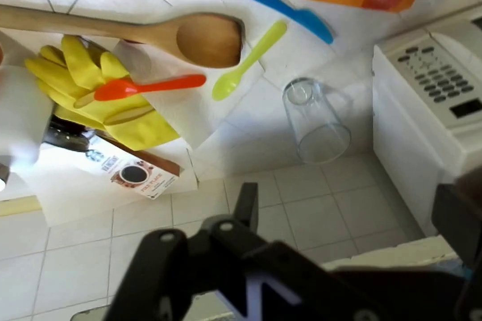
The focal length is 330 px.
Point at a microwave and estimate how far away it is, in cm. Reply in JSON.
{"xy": [469, 78], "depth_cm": 42.6}
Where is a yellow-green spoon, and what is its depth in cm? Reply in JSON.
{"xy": [227, 83], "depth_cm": 50.7}
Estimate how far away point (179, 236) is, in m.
0.108
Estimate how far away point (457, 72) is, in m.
0.438
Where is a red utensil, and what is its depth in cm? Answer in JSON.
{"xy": [120, 88], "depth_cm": 42.6}
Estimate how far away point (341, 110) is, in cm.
63.8
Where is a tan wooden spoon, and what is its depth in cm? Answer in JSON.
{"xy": [200, 37], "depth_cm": 43.2}
